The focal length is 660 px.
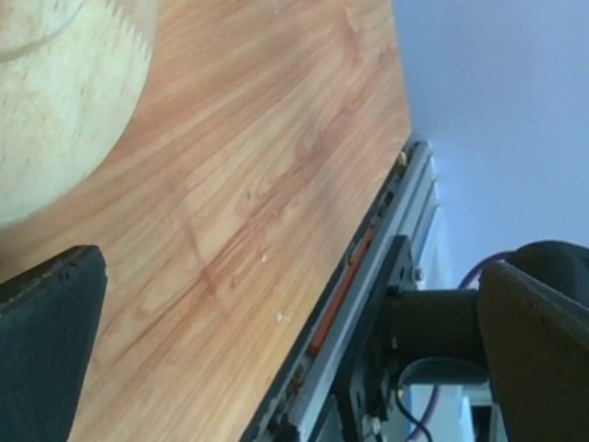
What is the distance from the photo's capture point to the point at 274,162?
301mm

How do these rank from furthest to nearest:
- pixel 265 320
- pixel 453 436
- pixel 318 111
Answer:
pixel 453 436 → pixel 318 111 → pixel 265 320

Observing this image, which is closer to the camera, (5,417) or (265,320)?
(5,417)

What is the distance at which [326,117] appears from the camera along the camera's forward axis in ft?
1.229

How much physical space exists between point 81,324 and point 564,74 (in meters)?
0.615

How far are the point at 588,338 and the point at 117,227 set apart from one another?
13.1 centimetres

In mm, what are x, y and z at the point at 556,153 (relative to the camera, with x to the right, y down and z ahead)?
(272, -70, 674)

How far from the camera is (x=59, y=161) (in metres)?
0.133

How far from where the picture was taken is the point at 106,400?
0.179m

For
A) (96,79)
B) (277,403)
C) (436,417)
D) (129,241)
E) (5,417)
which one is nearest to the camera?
(5,417)

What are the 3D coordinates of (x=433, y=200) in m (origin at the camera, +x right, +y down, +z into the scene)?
(0.151, -0.023, 0.713)

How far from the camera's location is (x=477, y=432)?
879 mm

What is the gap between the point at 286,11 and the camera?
1.078 ft

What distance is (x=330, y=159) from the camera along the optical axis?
0.378m

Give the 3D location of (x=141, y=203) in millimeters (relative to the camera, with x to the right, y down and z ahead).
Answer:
(-47, -5, 199)

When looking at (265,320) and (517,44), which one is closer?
(265,320)

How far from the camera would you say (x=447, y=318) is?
1.354ft

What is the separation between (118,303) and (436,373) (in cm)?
28.0

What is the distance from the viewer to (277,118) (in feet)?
1.008

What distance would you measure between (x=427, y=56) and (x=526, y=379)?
1.957ft

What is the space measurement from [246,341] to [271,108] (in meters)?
0.107

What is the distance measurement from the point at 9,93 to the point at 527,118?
0.627 metres

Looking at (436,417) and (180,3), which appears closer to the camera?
(180,3)
